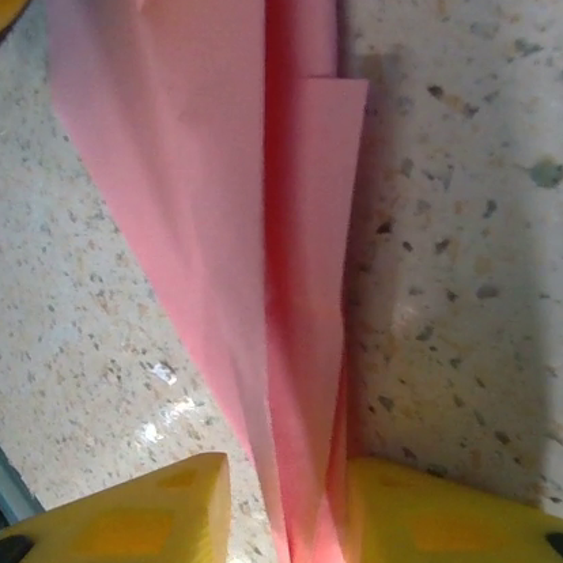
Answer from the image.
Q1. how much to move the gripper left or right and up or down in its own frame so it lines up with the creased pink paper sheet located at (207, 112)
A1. 1.3 centimetres to the left, then 5.8 centimetres up

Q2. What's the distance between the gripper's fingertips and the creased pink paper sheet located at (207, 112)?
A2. 6.5 centimetres

